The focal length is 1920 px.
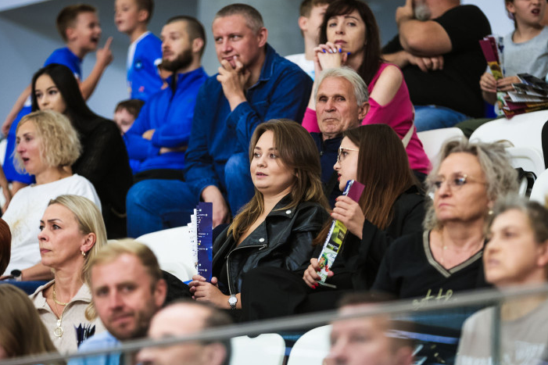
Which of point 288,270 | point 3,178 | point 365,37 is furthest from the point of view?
point 3,178

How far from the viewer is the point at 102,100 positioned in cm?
1999

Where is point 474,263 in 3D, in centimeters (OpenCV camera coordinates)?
(55, 22, 522)

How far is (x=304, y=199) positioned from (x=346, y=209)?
968 millimetres

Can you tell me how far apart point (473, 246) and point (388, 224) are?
3.46ft

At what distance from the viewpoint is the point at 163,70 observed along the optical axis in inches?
429

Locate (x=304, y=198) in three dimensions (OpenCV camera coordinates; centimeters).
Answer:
(11, 6, 698)

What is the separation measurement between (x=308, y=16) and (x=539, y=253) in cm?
607

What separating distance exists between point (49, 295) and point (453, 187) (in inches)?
83.0

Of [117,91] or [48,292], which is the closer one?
[48,292]

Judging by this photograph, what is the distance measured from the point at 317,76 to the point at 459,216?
2.98 m

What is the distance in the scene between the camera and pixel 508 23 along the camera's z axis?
1150 cm

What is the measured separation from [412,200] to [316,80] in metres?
1.94

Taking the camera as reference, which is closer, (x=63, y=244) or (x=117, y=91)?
(x=63, y=244)

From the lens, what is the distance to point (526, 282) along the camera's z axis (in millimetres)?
4180

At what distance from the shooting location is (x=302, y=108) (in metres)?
8.62

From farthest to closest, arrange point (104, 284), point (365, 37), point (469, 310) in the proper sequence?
1. point (365, 37)
2. point (104, 284)
3. point (469, 310)

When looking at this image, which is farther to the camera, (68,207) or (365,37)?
(365,37)

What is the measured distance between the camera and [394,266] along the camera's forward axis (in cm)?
557

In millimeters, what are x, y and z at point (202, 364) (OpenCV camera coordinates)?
(-142, 360, 3794)

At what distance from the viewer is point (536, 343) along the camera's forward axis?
11.3ft

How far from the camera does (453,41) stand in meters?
9.11

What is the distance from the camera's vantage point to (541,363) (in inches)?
136
